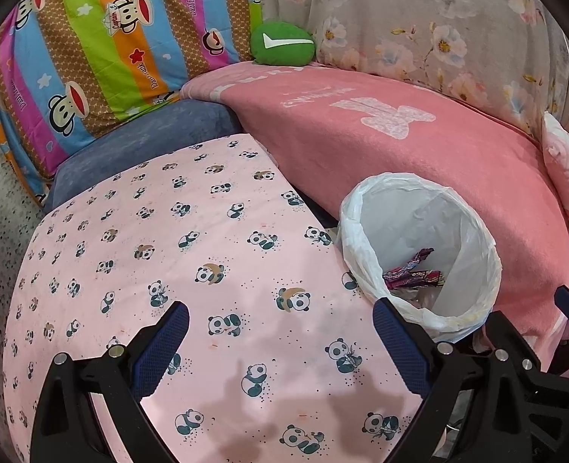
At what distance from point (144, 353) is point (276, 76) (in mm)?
962

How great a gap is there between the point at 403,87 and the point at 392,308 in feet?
3.086

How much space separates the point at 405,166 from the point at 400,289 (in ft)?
0.796

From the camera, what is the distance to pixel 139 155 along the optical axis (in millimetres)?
591

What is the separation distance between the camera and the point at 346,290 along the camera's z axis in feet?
0.786

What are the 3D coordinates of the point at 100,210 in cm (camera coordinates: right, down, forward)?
(-37.7, -4.4, 36.5)

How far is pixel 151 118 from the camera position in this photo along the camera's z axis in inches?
30.76

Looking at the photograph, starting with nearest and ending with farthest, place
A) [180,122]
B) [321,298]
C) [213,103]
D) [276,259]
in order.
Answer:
[321,298]
[276,259]
[180,122]
[213,103]

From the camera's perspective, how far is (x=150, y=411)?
150 mm

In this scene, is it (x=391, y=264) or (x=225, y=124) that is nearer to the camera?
(x=391, y=264)

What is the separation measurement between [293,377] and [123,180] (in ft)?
1.684

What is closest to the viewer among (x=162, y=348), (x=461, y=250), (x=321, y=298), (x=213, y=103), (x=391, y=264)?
(x=162, y=348)

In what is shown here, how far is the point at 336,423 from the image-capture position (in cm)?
14.8

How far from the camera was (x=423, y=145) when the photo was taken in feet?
1.246

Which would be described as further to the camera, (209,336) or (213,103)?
(213,103)

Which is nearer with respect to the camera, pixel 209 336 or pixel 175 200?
pixel 209 336

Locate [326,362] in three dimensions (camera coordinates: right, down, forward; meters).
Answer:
(0.040, 0.121, 0.190)

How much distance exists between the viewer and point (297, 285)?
24.7 cm

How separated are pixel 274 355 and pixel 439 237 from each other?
1.165 feet

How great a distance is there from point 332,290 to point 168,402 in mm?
209

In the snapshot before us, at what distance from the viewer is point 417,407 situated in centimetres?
14.5

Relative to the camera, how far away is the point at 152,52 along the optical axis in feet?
2.127

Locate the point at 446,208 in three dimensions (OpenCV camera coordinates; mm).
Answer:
(279, -39, 329)
